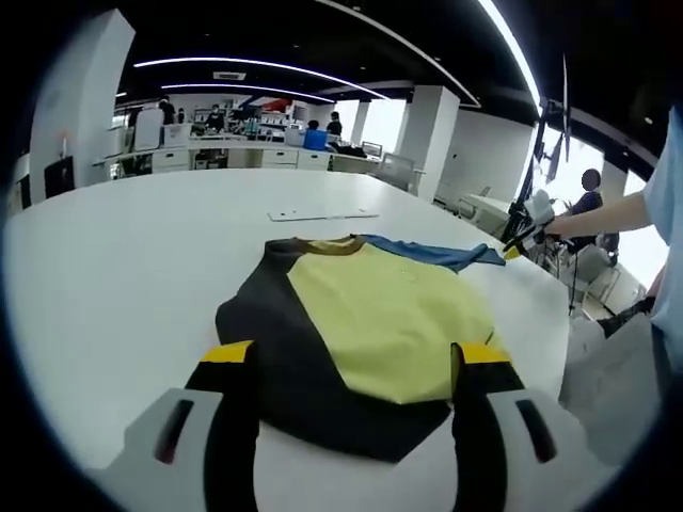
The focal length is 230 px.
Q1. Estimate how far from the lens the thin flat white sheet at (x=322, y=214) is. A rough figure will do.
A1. ~530 millimeters.

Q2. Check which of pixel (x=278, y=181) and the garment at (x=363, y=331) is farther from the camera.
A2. Pixel (x=278, y=181).

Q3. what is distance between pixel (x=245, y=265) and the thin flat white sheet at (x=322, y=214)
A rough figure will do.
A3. ~266 millimeters.

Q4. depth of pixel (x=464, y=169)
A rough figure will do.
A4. ~4263 millimeters.

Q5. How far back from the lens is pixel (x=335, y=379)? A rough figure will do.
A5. ~166 millimeters.

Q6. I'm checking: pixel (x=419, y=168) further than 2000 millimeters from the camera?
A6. Yes.

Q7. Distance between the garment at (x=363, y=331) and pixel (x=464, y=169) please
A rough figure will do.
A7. ~5088 millimeters.

